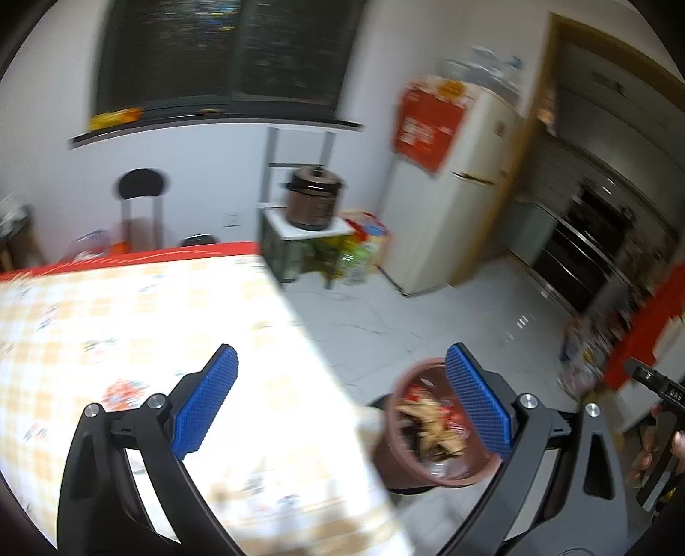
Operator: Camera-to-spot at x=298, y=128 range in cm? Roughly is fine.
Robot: 124 cm
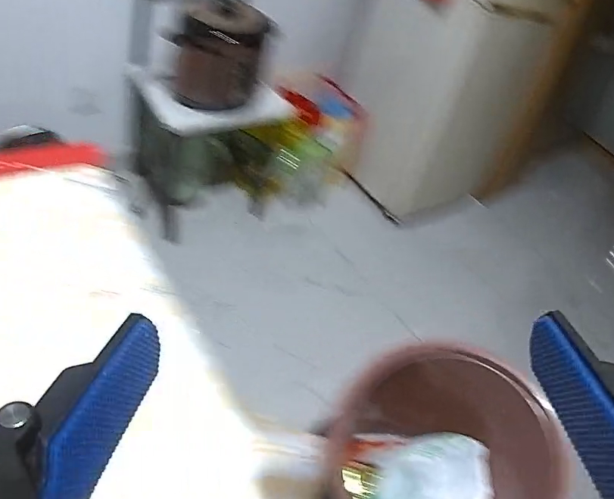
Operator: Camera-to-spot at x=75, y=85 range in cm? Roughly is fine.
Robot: 128 cm
